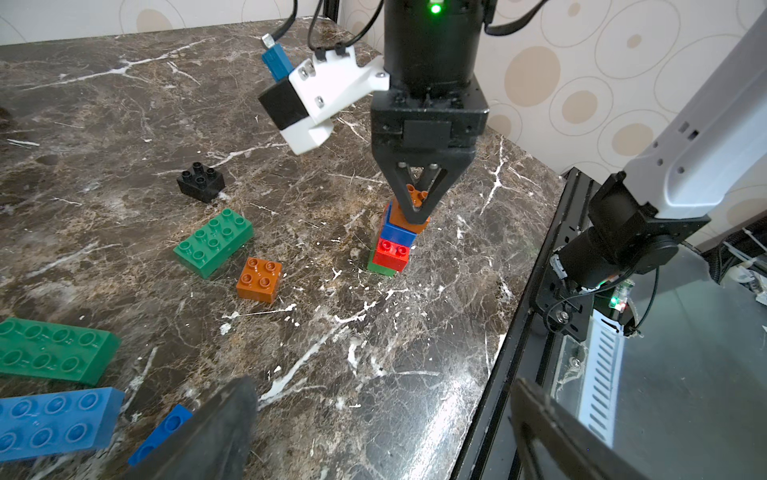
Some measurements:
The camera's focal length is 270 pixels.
### how far forward must the claw go to be level with the small blue brick located at (159,431)
Use inches. Answer in JSON.
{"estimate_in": 1.3}

### Homework: in the wrist camera image, how far above or below the gripper axis is the small blue brick located at (159,431) (inches)? Answer in JSON. Count up as positive.
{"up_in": -3.2}

### The small blue brick located at (159,431) is on the left or the right of the end effector? Answer in JSON.
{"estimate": "left"}

